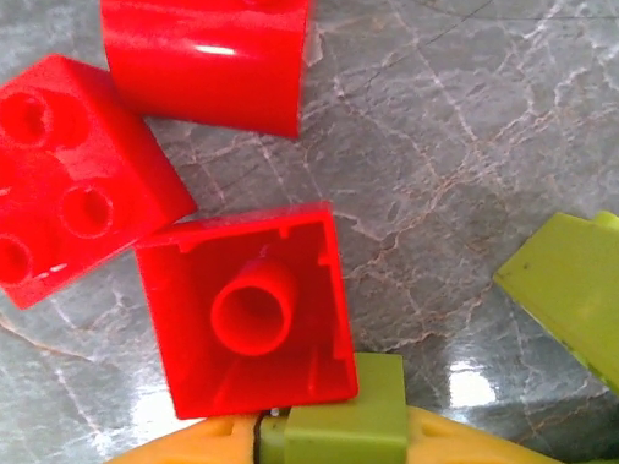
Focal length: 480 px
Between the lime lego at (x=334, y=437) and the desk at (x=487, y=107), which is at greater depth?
It's the desk.
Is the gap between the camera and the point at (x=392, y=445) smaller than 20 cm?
Yes
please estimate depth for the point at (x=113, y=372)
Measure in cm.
Maybe 10.7 cm.
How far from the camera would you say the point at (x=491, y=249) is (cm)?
Roughly 9.7 cm.
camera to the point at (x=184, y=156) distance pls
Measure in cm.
9.7 cm.
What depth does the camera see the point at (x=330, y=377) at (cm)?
8.3 cm, roughly.
